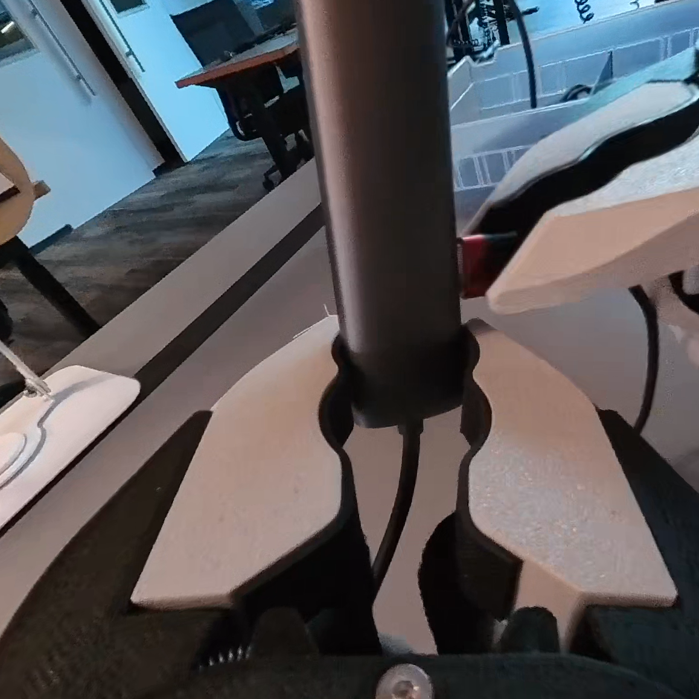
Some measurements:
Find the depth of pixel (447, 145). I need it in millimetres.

Approximately 99 millimetres.

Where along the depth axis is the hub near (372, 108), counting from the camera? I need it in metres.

0.094 metres.

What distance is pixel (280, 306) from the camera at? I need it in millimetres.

Close to 470 millimetres.

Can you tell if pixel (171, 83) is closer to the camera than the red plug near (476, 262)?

no

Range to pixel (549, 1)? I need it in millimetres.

I'd say 4456 millimetres.

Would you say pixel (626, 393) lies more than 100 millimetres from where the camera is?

yes

